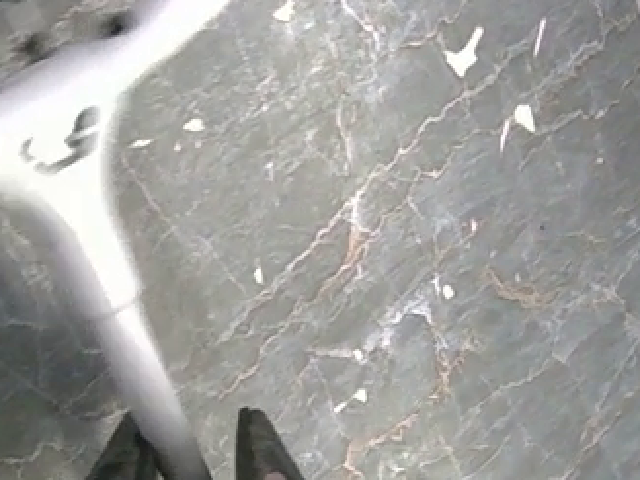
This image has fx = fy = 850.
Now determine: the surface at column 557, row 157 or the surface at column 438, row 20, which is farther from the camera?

the surface at column 557, row 157

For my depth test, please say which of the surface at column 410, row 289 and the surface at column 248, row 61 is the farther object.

the surface at column 410, row 289

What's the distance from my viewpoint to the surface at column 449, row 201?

0.192 m

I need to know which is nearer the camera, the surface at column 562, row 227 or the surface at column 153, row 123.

the surface at column 153, row 123

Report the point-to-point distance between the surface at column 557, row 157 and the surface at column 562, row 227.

0.019 m

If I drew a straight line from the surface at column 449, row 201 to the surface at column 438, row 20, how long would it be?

0.039 m

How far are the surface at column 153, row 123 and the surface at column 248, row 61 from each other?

0.021 m

